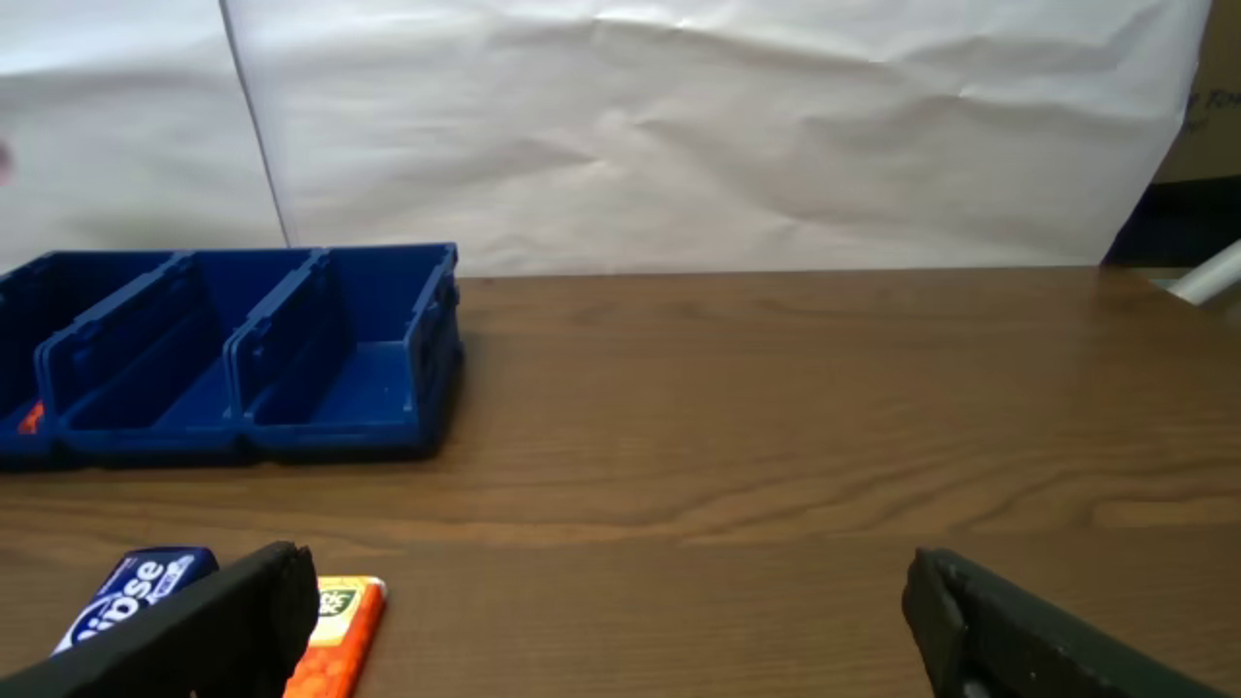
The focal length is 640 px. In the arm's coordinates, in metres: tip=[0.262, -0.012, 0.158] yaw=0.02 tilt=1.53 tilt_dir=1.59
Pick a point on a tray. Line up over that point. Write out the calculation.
Tray: pixel (254, 359)
Going straight down, the gripper lands: below the image
Error right in the image ≈ -0.206 m
Error up in the image ≈ 0.227 m
Image right, in the arm's axes = (cos(yaw), sin(yaw)) = (cos(0.02), sin(0.02)) = (1.000, 0.020)
Image up, in the arm's axes = (-sin(yaw), cos(yaw)) = (-0.020, 1.000)
Move = error right × image right + error up × image up = -0.206 × (1.000, 0.020) + 0.227 × (-0.020, 1.000) = (-0.211, 0.223) m
Goal = tip + move = (0.262, -0.012) + (-0.211, 0.223) = (0.051, 0.211) m
Distance to move = √((-0.211)² + 0.223²) = 0.307 m
Lined up already (within 0.02 m)? 0.307 ≥ 0.02, so no
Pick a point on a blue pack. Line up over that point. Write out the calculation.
Blue pack: pixel (134, 580)
Going straight down, the gripper lands: below the image
Error right in the image ≈ -0.205 m
Error up in the image ≈ 0.105 m
Image right, in the arm's axes = (cos(yaw), sin(yaw)) = (cos(0.02), sin(0.02)) = (1.000, 0.020)
Image up, in the arm's axes = (-sin(yaw), cos(yaw)) = (-0.020, 1.000)
Move = error right × image right + error up × image up = -0.205 × (1.000, 0.020) + 0.105 × (-0.020, 1.000) = (-0.207, 0.101) m
Goal = tip + move = (0.262, -0.012) + (-0.207, 0.101) = (0.055, 0.089) m
Distance to move = √((-0.207)² + 0.101²) = 0.230 m
Lined up already (within 0.02 m)? 0.230 ≥ 0.02, so no
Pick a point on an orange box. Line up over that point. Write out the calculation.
Orange box: pixel (342, 611)
Going straight down, the gripper lands: below the image
Error right in the image ≈ -0.121 m
Error up in the image ≈ 0.104 m
Image right, in the arm's axes = (cos(yaw), sin(yaw)) = (cos(0.02), sin(0.02)) = (1.000, 0.020)
Image up, in the arm's axes = (-sin(yaw), cos(yaw)) = (-0.020, 1.000)
Move = error right × image right + error up × image up = -0.121 × (1.000, 0.020) + 0.104 × (-0.020, 1.000) = (-0.123, 0.102) m
Goal = tip + move = (0.262, -0.012) + (-0.123, 0.102) = (0.139, 0.090) m
Distance to move = √((-0.123)² + 0.102²) = 0.160 m
Lined up already (within 0.02 m)? 0.160 ≥ 0.02, so no
